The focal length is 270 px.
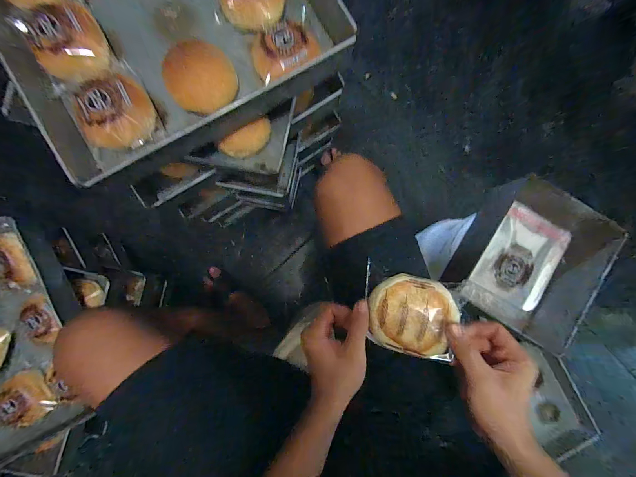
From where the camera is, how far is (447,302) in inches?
12.16

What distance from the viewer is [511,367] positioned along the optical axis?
294 millimetres

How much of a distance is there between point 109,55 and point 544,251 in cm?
83.3

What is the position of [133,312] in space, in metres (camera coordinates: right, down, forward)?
(-0.480, 0.192, 0.697)

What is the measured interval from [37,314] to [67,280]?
0.071 meters

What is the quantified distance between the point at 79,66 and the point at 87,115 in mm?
77

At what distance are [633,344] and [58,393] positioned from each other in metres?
0.991

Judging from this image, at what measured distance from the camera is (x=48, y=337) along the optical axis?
1.674 ft

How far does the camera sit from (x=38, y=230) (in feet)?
1.746

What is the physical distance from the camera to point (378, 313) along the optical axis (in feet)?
1.052

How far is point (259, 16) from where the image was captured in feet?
1.246

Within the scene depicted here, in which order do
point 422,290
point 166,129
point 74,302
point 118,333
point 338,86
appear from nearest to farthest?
1. point 422,290
2. point 166,129
3. point 338,86
4. point 74,302
5. point 118,333

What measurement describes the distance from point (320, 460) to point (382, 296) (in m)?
0.204

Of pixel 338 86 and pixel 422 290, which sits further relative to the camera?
pixel 338 86

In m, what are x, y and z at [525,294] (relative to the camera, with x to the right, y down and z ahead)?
(0.422, 0.114, 0.547)

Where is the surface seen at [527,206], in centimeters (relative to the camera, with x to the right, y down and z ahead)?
(43.8, -6.6, 56.2)

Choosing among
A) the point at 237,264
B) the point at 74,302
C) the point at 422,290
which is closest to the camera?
the point at 422,290

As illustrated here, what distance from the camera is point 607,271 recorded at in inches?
18.47

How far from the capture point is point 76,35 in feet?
1.181

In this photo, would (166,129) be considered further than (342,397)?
Yes

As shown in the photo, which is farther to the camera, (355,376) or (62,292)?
(62,292)

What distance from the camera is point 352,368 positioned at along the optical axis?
12.39 inches

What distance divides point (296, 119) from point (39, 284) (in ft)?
1.859
